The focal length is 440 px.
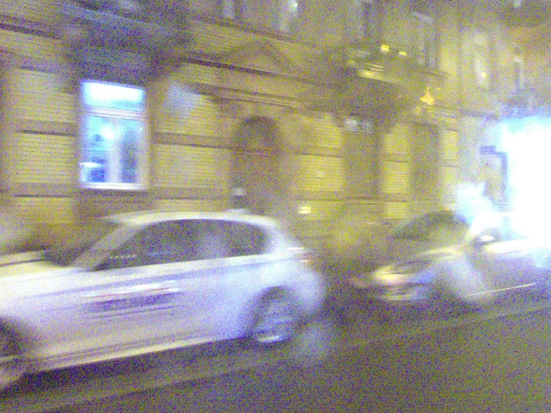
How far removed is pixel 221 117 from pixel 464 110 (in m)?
8.62

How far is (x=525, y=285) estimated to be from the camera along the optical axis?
24.8 ft

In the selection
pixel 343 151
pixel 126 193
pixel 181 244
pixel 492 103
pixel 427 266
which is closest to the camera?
pixel 181 244

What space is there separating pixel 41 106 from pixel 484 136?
482 inches

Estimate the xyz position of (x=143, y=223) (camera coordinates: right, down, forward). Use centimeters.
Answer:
(-130, 16, 429)

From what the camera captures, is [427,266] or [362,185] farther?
[362,185]

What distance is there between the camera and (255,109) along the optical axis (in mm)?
10048

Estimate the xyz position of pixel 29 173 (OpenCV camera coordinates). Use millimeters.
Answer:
(-4278, -558, 7479)

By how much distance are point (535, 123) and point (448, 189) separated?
4.72 metres

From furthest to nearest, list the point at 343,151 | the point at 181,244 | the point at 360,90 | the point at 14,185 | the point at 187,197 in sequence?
1. the point at 343,151
2. the point at 360,90
3. the point at 187,197
4. the point at 14,185
5. the point at 181,244

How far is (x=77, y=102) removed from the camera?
312 inches

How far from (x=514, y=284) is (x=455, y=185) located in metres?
7.44

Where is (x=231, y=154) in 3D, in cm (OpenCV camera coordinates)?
(-101, -114, 1000)

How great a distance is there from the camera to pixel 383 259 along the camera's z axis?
6283 millimetres

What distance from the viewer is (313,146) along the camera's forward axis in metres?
11.0

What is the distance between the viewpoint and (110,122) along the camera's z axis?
27.6 feet

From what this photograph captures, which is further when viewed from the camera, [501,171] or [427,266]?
[501,171]

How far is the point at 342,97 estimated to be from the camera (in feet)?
36.6

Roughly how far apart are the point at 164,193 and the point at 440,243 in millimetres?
5177

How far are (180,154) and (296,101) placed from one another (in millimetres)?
3240

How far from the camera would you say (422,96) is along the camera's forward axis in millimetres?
13153

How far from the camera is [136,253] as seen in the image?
159 inches

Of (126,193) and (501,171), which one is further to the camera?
(501,171)
